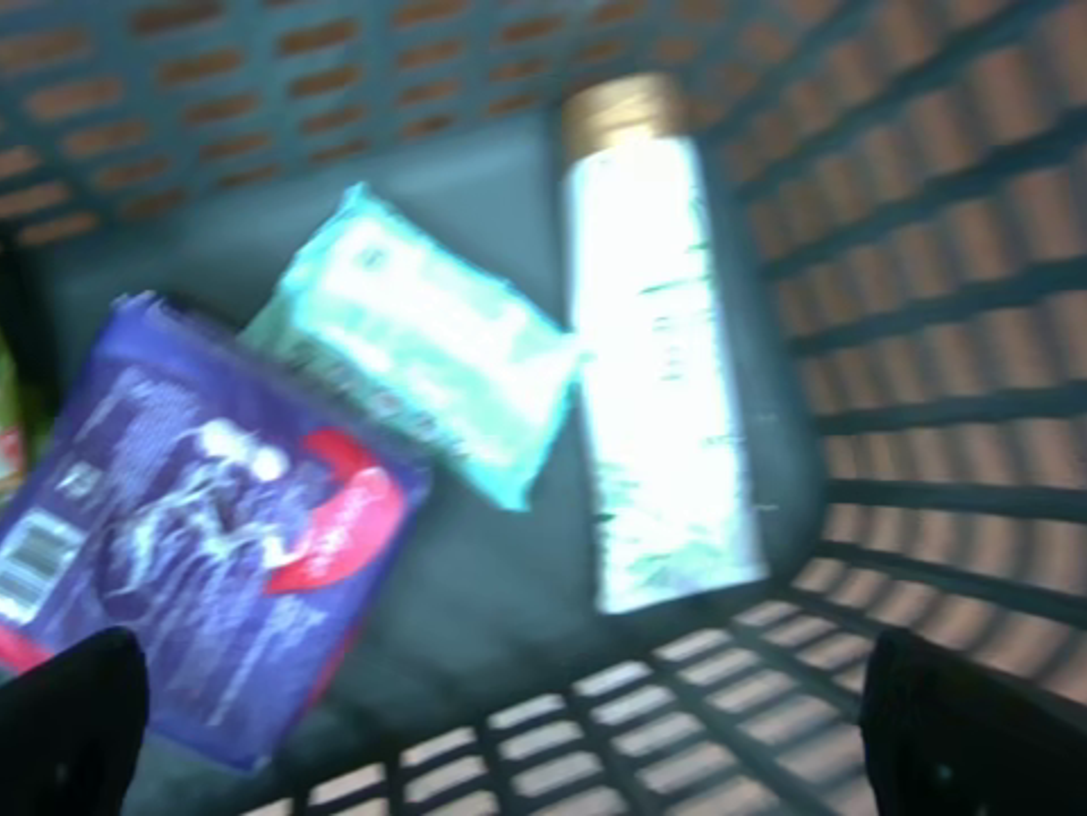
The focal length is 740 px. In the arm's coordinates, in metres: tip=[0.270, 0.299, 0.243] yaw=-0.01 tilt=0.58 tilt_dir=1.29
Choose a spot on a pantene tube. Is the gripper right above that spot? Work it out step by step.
Pantene tube: pixel (666, 443)
Going straight down, the gripper lands at: (405, 554)
Error right in the picture ~ 0.104 m
Error up in the picture ~ 0.041 m
Picture right, in the arm's axes = (cos(yaw), sin(yaw)) = (cos(-0.01), sin(-0.01)) = (1.000, -0.010)
Picture up, in the arm's axes = (-sin(yaw), cos(yaw)) = (0.010, 1.000)
Move = error right * picture right + error up * picture up = 0.104 * (1.000, -0.010) + 0.041 * (0.010, 1.000) = (0.104, 0.040) m
Target = tip + move = (0.270, 0.299) + (0.104, 0.040) = (0.374, 0.339) m
Length of the move = sqrt(0.104**2 + 0.040**2) = 0.111 m
Lined up (within 0.02 m)? 0.111 >= 0.02, so no
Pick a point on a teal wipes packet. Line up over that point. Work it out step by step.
Teal wipes packet: pixel (401, 329)
Going straight down, the gripper lands at: (405, 554)
Error right in the picture ~ -0.001 m
Error up in the picture ~ 0.085 m
Picture right, in the arm's axes = (cos(yaw), sin(yaw)) = (cos(-0.01), sin(-0.01)) = (1.000, -0.010)
Picture up, in the arm's axes = (-sin(yaw), cos(yaw)) = (0.010, 1.000)
Move = error right * picture right + error up * picture up = -0.001 * (1.000, -0.010) + 0.085 * (0.010, 1.000) = (0.000, 0.085) m
Target = tip + move = (0.270, 0.299) + (0.000, 0.085) = (0.270, 0.384) m
Length of the move = sqrt(0.000**2 + 0.085**2) = 0.085 m
Lined up to begin with (within 0.02 m)? 0.085 >= 0.02, so no
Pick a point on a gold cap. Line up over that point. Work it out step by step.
Gold cap: pixel (628, 109)
Going straight down, the gripper lands at: (405, 554)
Error right in the picture ~ 0.084 m
Error up in the picture ~ 0.172 m
Picture right, in the arm's axes = (cos(yaw), sin(yaw)) = (cos(-0.01), sin(-0.01)) = (1.000, -0.010)
Picture up, in the arm's axes = (-sin(yaw), cos(yaw)) = (0.010, 1.000)
Move = error right * picture right + error up * picture up = 0.084 * (1.000, -0.010) + 0.172 * (0.010, 1.000) = (0.086, 0.171) m
Target = tip + move = (0.270, 0.299) + (0.086, 0.171) = (0.356, 0.470) m
Length of the move = sqrt(0.086**2 + 0.171**2) = 0.191 m
Lined up to begin with (within 0.02 m)? 0.191 >= 0.02, so no
